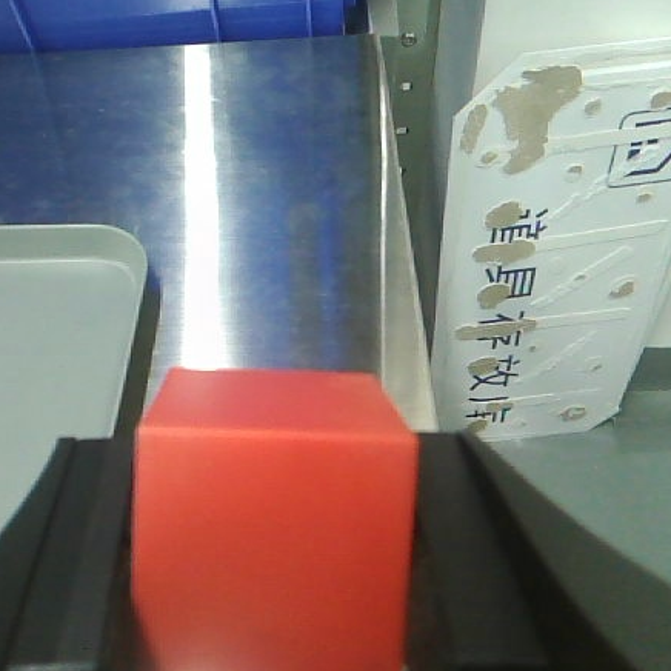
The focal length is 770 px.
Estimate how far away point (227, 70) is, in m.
0.506
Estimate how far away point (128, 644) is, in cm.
7.2
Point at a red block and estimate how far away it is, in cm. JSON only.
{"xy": [274, 522], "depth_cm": 8.7}
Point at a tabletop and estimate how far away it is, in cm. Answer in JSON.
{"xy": [236, 166], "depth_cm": 43.6}
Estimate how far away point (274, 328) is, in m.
0.353
